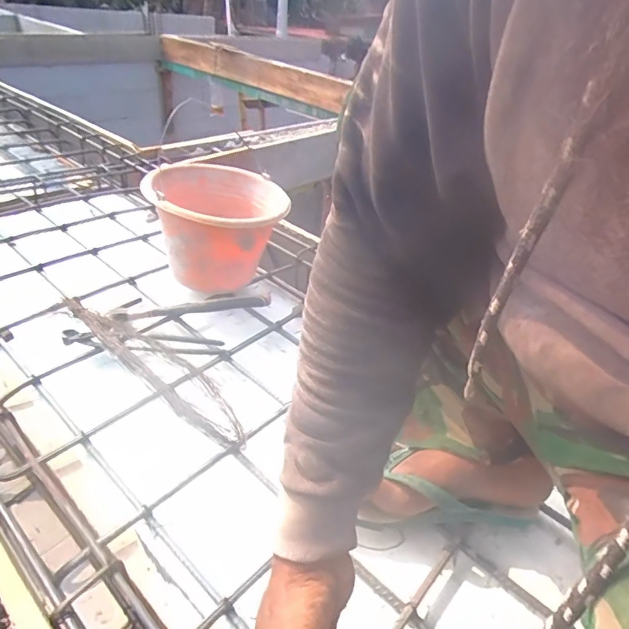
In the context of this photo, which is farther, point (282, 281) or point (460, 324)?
point (282, 281)

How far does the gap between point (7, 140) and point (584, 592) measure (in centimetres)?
170.3

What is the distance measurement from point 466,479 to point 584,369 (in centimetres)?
36.5

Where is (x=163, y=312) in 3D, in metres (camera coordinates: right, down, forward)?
(-0.254, -0.003, 0.779)

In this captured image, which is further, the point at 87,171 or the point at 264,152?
the point at 264,152

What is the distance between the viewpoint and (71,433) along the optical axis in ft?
1.921

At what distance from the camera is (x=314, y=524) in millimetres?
349

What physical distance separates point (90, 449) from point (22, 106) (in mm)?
1458

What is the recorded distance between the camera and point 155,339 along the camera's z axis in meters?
0.724

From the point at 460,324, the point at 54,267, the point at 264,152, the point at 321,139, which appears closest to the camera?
the point at 460,324

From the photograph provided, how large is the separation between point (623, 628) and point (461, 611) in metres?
0.417

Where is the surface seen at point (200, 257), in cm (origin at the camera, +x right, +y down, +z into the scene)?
(-19.5, -9.6, 79.0)

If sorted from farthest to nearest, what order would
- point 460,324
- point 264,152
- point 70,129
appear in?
point 264,152, point 70,129, point 460,324

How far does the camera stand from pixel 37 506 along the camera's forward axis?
61.8 centimetres

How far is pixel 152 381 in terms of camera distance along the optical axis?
649 millimetres

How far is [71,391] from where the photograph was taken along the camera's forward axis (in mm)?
659

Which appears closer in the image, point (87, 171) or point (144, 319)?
point (144, 319)

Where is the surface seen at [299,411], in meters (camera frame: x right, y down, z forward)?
(-0.012, 0.077, 0.367)

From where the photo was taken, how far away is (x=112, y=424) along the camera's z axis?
1.995 feet

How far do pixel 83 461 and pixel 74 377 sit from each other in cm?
15.0

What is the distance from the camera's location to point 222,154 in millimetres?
1466

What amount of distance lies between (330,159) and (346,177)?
1.735 m

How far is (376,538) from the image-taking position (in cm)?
53.9
